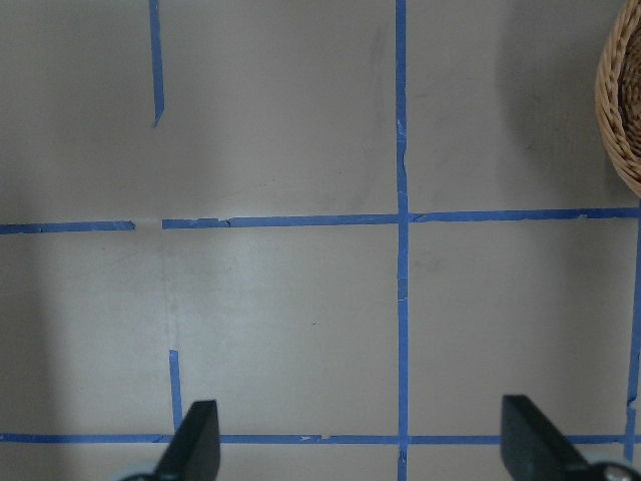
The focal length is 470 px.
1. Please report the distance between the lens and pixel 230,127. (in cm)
Pixel 230,127 sits about 46.6cm away.
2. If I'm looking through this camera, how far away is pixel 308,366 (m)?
I'd say 0.493m.
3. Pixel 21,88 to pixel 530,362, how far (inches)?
About 23.3in, straight-line.
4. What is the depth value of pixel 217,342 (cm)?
Roughly 49.6cm from the viewpoint.
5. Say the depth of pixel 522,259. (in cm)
46.6cm from the camera.
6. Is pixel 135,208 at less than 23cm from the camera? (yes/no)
No
